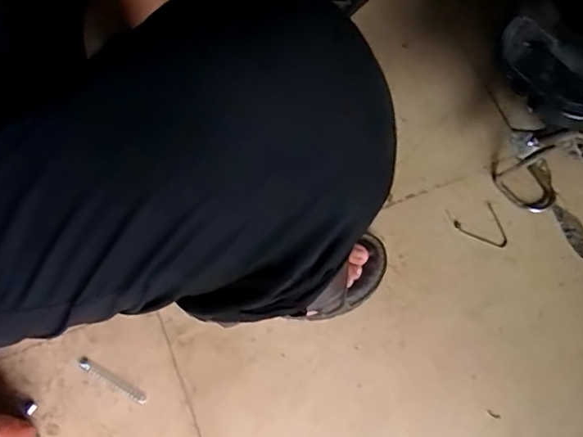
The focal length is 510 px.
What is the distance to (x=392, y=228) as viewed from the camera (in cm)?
75.2

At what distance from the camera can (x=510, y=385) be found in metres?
0.70

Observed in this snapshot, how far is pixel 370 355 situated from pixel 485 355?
158 millimetres

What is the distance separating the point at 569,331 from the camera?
0.72 m

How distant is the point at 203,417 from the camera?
66.7cm

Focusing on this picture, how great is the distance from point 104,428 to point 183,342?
0.15 m

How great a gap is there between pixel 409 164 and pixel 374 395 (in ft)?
1.11

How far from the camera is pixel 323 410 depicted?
67.3 cm

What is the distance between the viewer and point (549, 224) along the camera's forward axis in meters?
0.77

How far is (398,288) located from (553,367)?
23.2 cm

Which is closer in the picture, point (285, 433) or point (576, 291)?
point (285, 433)

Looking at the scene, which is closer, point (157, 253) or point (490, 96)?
point (157, 253)

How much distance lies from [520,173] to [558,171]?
0.243ft

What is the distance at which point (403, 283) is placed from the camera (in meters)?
0.73

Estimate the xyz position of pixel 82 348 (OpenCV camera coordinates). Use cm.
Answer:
(-28.2, 17.5, 68.3)

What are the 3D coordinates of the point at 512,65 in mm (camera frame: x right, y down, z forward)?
(230, -159, 538)

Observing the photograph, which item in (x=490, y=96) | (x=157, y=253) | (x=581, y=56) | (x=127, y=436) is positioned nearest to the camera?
(x=157, y=253)

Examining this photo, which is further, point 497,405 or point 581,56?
point 497,405

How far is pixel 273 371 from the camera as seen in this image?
0.69 m

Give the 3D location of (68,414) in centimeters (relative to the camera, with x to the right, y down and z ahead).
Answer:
(-29.2, 25.6, 66.3)

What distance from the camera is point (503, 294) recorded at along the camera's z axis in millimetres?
734

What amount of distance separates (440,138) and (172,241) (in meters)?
0.64

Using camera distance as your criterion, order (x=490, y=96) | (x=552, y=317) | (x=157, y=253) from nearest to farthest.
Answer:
(x=157, y=253) → (x=552, y=317) → (x=490, y=96)
